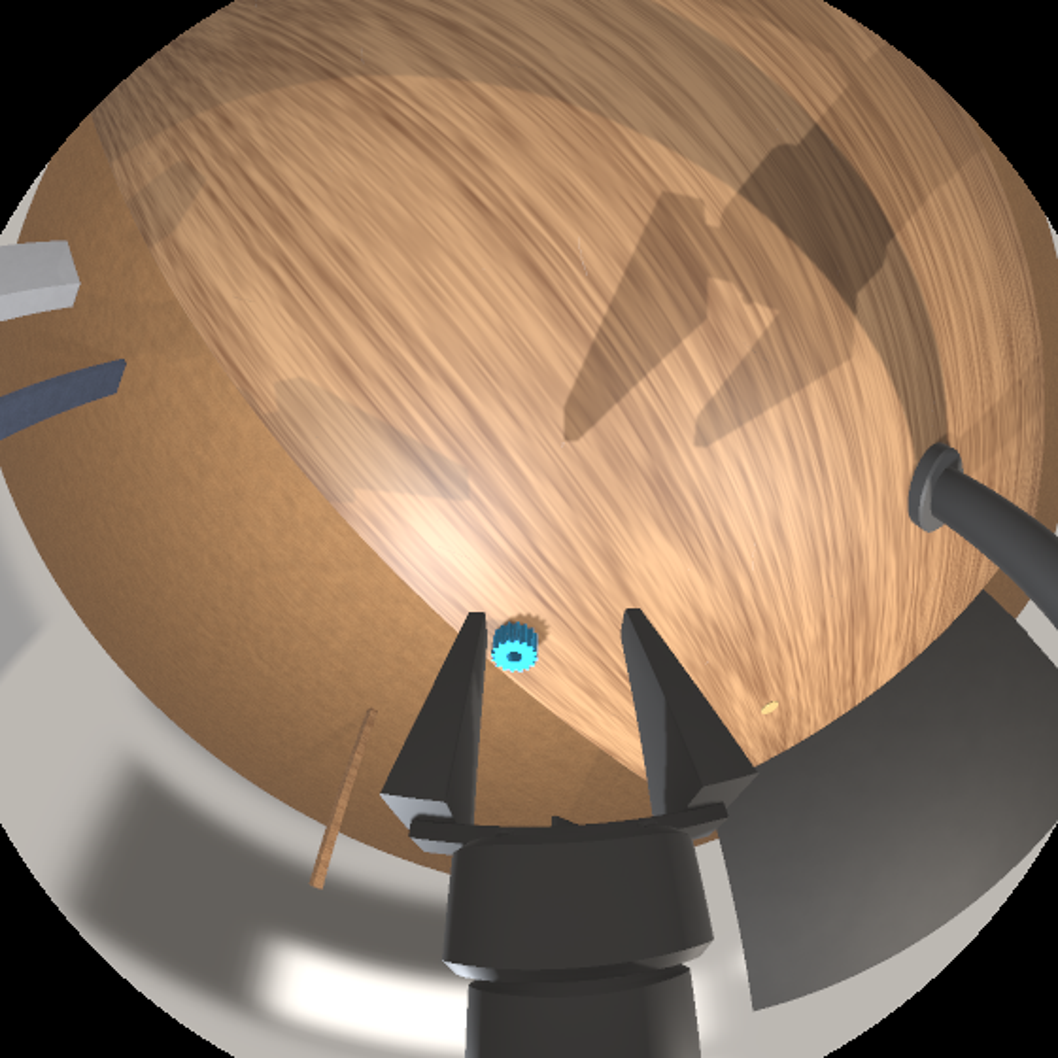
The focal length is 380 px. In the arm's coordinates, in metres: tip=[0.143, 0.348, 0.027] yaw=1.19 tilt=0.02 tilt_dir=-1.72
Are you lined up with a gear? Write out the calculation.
Gear: pixel (514, 641)
Where the gripper would land: (548, 527)
Error right in the picture ~ -0.025 m
Error up in the picture ~ -0.083 m
Picture right, in the arm's axes = (cos(yaw), sin(yaw)) = (cos(1.19), sin(1.19)) = (0.372, 0.928)
Picture up, in the arm's axes = (-sin(yaw), cos(yaw)) = (-0.928, 0.372)
Move = error right * picture right + error up * picture up = -0.025 * (0.372, 0.928) + (-0.083) * (-0.928, 0.372) = (0.068, -0.054) m
Goal = tip + move = (0.143, 0.348) + (0.068, -0.054) = (0.211, 0.294) m
Distance to move = sqrt(0.068**2 + (-0.054)**2) = 0.087 m
Lined up (within 0.02 m)? 0.087 >= 0.02, so no
